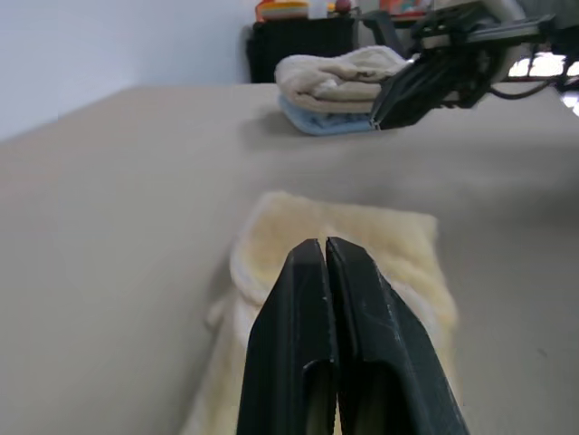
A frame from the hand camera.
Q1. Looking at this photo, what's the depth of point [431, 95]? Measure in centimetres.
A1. 21.1cm

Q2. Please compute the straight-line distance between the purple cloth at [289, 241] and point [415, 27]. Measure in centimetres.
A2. No purple cloth in view

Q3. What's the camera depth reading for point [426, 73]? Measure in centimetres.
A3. 21.3cm

